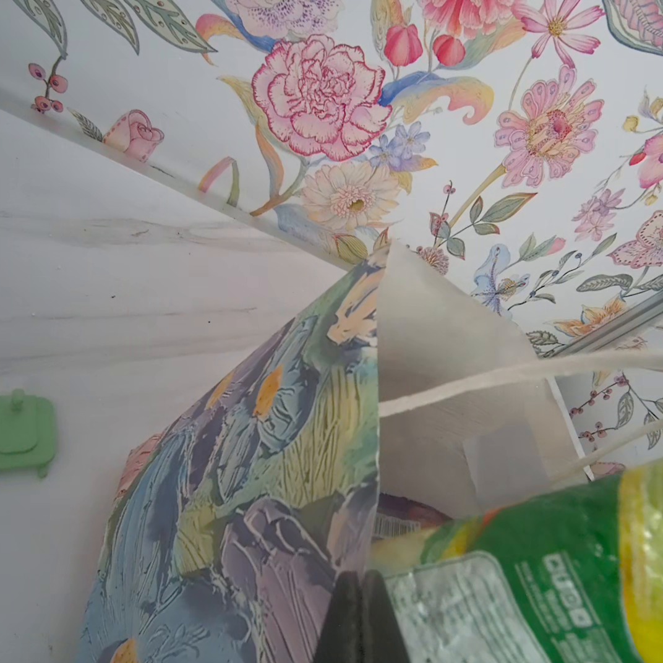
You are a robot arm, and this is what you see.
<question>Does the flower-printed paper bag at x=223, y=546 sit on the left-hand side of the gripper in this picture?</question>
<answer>yes</answer>
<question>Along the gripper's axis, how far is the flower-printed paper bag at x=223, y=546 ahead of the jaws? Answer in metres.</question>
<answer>0.031 metres forward.</answer>
